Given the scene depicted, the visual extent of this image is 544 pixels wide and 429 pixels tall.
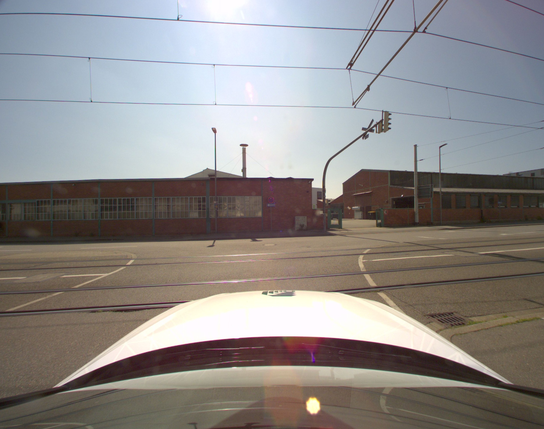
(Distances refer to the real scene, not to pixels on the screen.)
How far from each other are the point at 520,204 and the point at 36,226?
57.2m

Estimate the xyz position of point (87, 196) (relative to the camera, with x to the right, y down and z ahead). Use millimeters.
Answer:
(-17634, -1527, 19072)

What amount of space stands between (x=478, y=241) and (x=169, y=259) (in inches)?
544

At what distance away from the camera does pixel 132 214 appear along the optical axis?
19.2m

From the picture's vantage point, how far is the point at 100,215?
19022 millimetres

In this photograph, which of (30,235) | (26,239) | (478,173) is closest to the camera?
(26,239)

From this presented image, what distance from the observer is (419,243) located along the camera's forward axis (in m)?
9.69

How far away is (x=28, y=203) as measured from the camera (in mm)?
19933

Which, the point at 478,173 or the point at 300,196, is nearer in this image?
the point at 300,196

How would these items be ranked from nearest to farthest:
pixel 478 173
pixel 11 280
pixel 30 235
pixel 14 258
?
pixel 11 280 < pixel 14 258 < pixel 30 235 < pixel 478 173

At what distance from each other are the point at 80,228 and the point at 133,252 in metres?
15.7

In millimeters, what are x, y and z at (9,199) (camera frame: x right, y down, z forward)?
(-26524, -1318, 20239)

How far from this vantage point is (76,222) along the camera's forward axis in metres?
19.2

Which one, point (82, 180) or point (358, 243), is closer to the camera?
point (358, 243)

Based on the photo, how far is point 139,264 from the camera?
6749mm

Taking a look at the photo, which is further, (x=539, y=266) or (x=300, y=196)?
(x=300, y=196)

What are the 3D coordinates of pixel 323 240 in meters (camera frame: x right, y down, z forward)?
(2.87, 1.64, 12.27)

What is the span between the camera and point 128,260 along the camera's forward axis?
7.43 metres

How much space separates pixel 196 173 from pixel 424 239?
3401 cm

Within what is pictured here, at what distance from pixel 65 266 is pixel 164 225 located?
12623 millimetres

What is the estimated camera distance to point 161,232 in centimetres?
1896

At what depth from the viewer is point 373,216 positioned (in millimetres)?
32465

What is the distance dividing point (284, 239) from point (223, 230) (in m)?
7.60
